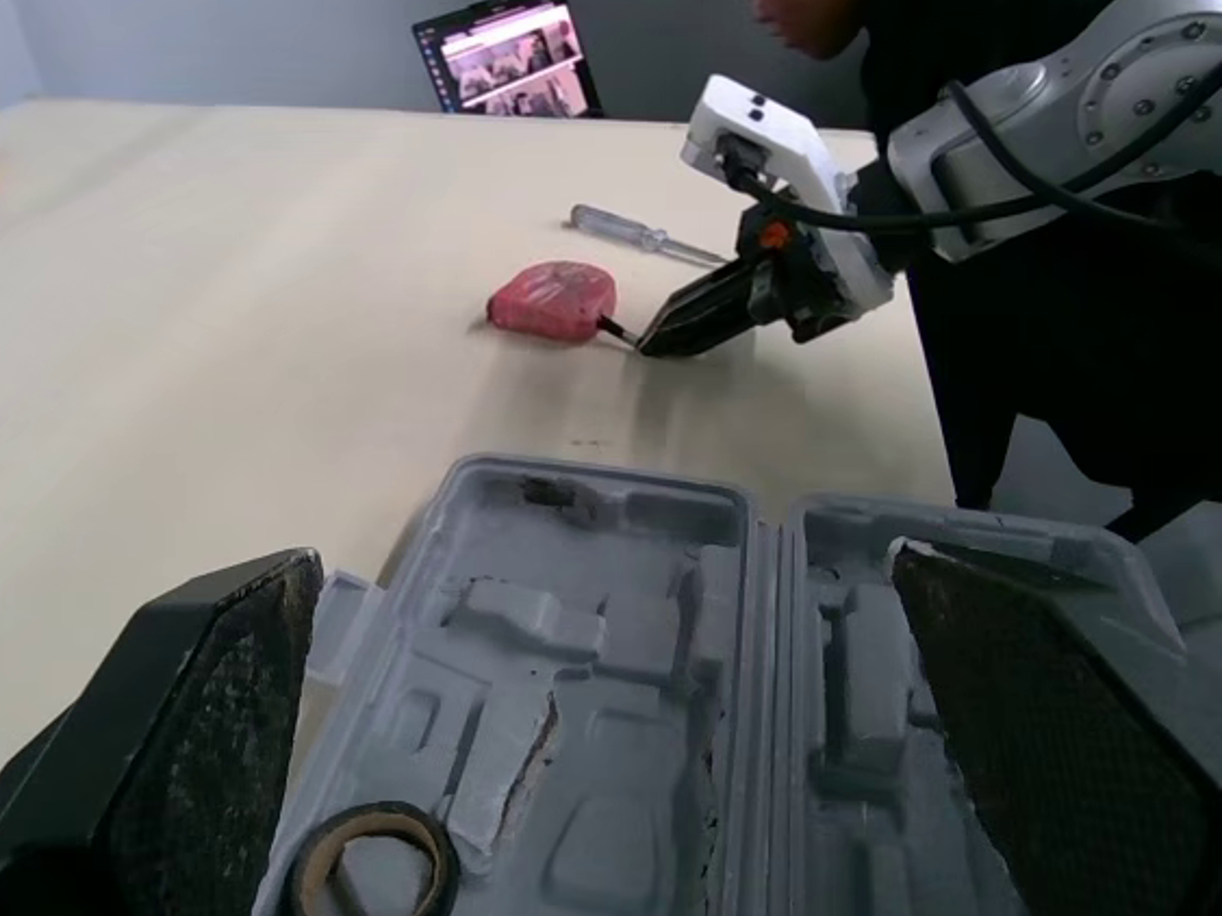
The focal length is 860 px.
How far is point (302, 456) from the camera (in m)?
0.368
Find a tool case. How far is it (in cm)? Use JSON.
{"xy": [654, 704], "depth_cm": 26.0}
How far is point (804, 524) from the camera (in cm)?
30.5
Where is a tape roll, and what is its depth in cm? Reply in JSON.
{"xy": [404, 823], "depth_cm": 22.7}
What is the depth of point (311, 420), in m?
0.391
